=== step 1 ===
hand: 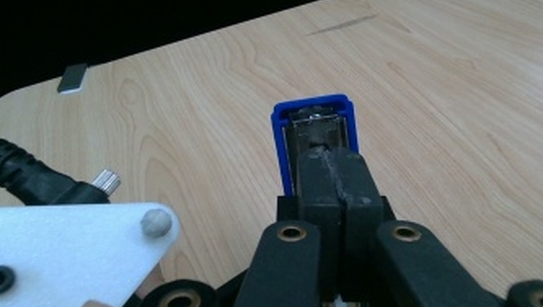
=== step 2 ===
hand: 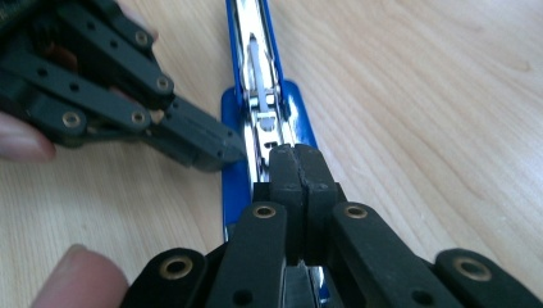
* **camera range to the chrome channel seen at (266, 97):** 14.3cm
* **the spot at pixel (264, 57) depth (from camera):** 15.5cm
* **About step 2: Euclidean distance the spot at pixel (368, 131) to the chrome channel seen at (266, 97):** 6.6cm
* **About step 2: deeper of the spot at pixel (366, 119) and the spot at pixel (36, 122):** The spot at pixel (366, 119)
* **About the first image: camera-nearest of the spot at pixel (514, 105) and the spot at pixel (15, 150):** The spot at pixel (15, 150)
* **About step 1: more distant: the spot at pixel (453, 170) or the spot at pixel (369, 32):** The spot at pixel (369, 32)
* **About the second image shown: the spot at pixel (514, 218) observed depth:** 14.0cm
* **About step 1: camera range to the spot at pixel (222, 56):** 37.1cm
